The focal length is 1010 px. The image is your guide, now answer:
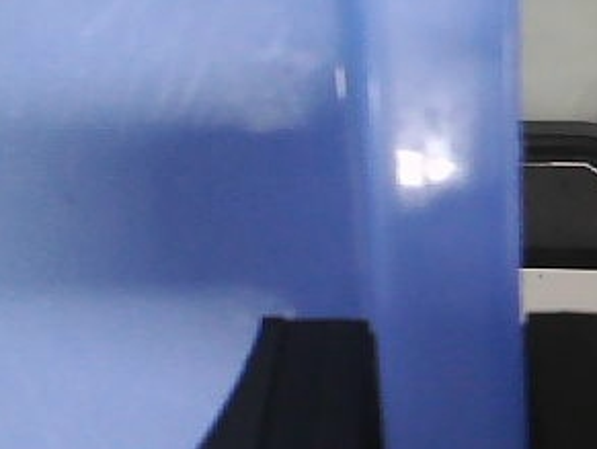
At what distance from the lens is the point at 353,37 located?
13.4 centimetres

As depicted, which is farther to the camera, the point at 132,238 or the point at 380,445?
the point at 132,238

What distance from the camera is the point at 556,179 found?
3.698 ft

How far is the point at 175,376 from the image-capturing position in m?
0.157

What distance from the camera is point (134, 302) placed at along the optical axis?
0.506 ft

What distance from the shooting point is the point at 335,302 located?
15.0 centimetres

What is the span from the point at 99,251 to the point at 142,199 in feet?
0.036

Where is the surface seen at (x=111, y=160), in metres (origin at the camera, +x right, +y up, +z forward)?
(-0.026, 0.009, 0.147)

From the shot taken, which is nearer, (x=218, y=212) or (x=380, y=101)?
(x=380, y=101)

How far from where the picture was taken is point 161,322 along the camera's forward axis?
0.154 metres

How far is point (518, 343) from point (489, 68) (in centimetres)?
2.8

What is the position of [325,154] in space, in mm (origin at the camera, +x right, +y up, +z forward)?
(4, 10, 142)

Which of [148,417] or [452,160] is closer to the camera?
[452,160]

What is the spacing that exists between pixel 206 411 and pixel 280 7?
0.063 metres

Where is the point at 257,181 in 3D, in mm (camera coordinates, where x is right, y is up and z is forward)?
(-6, 6, 143)

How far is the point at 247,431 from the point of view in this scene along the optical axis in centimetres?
9.4

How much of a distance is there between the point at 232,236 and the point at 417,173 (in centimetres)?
5.5

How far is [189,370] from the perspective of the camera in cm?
15.6

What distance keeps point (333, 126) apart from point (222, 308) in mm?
32

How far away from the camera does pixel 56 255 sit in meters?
0.155
